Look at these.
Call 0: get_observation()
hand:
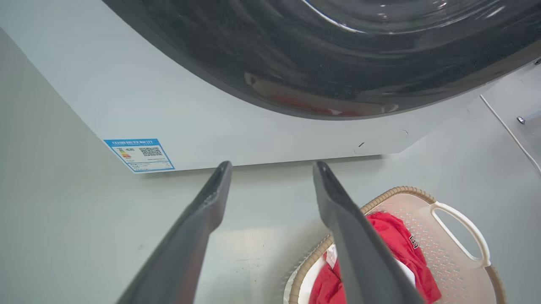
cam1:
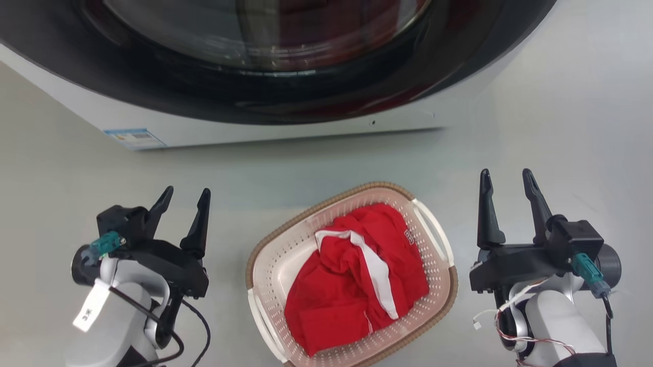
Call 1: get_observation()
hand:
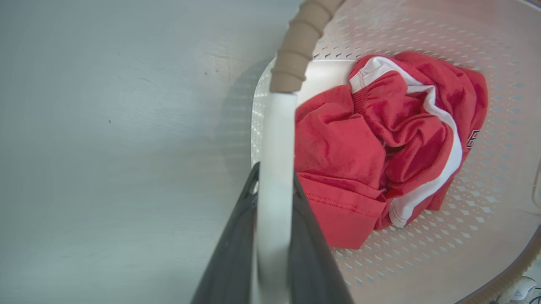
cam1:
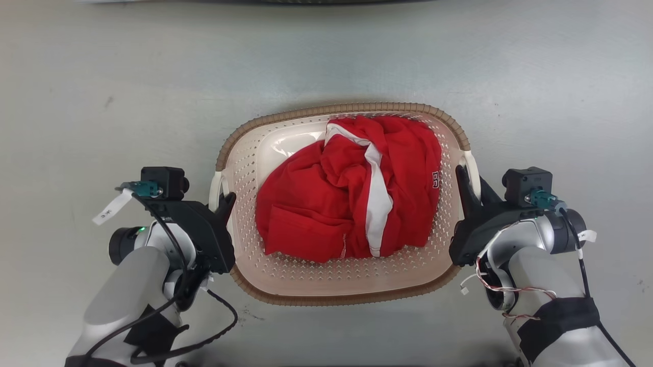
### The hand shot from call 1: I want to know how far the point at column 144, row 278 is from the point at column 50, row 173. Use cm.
I'd say 14.0cm.

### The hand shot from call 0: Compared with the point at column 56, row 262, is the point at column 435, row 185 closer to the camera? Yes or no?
no

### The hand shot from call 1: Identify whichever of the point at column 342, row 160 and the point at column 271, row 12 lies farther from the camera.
My answer is the point at column 271, row 12.

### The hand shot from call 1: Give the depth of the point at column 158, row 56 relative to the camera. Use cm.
Approximately 19.1cm.

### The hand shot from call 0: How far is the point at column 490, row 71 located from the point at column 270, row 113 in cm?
27.9cm or so.

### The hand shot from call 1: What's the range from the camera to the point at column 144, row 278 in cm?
Close to 22.2cm.

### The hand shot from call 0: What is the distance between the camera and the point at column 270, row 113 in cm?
Somewhere near 29.0cm.

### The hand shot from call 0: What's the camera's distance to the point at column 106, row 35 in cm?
The depth is 16.7cm.

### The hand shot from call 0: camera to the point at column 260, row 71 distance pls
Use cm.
Estimated at 18.7cm.

